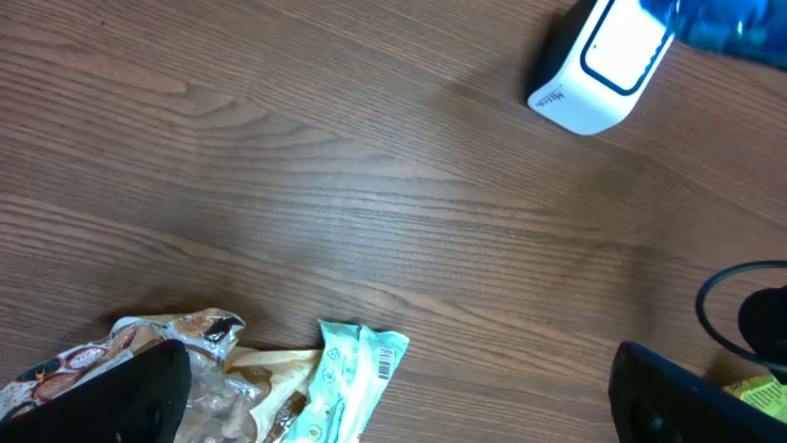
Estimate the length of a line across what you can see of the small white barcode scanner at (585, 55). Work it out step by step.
True span ≈ 10.9 cm
Endpoints: (551, 35), (644, 89)
Span in the image = √((644 - 551)² + (89 - 35)²) = 108 px
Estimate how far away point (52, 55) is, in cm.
30.2
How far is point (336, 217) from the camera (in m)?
0.36
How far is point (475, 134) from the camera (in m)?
0.41
